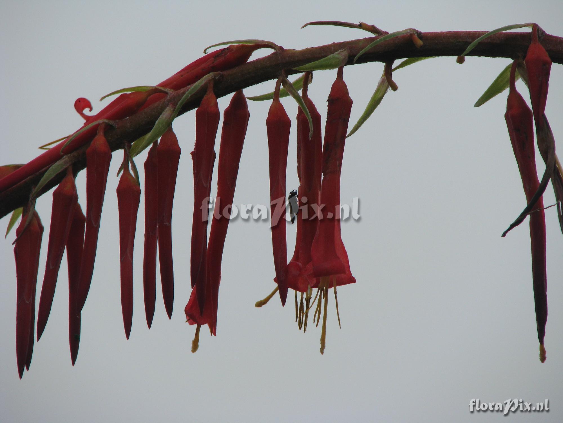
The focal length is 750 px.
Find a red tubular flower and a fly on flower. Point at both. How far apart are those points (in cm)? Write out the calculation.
Red tubular flower: at (531, 185), depth ~ 15.7 cm
Fly on flower: at (293, 204), depth ~ 17.3 cm
Offset across the image ~ 4.9 cm
Depth offset = 17.3 - 15.7 = 1.6 cm
Straight-line distance = sqrt(offset across the image**2 + depth offset**2) = sqrt(4.9**2 + 1.6**2) = 5.2 cm
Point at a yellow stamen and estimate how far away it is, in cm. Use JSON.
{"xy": [324, 321], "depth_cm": 16.8}
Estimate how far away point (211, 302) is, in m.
0.164
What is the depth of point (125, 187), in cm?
16.5
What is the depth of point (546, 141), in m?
0.155
